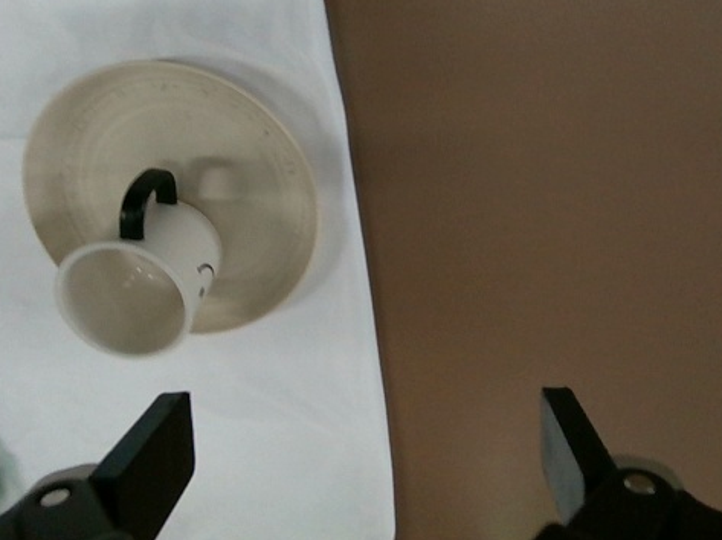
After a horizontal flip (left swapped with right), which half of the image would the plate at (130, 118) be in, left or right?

right

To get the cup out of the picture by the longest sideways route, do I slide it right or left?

right

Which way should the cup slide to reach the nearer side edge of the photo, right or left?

left

